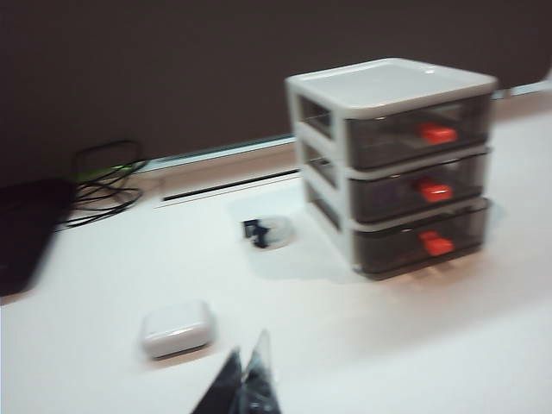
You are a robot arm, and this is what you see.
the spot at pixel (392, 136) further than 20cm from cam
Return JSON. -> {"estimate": true}
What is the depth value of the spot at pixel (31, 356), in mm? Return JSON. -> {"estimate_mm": 321}
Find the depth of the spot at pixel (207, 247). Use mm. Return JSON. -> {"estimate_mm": 435}
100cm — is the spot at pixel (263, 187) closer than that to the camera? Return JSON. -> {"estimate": true}
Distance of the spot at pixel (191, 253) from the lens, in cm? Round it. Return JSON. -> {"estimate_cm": 43}
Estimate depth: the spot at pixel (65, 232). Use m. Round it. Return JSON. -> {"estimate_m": 0.50}
